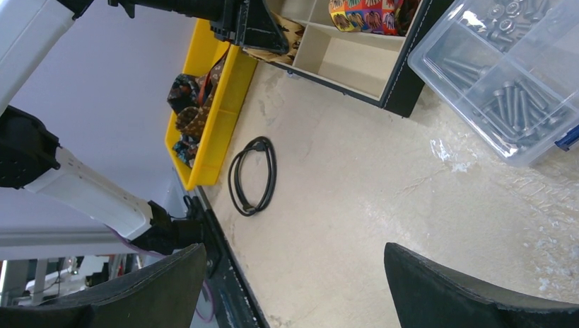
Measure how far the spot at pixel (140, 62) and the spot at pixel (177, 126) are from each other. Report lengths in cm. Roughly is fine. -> 20 centimeters
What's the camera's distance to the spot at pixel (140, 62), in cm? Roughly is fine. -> 71 centimeters
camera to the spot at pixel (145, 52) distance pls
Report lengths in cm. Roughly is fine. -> 70 centimeters
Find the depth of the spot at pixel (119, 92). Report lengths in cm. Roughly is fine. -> 72 centimeters
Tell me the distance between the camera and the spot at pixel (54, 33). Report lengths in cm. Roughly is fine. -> 34 centimeters
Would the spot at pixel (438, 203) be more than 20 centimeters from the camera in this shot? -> yes
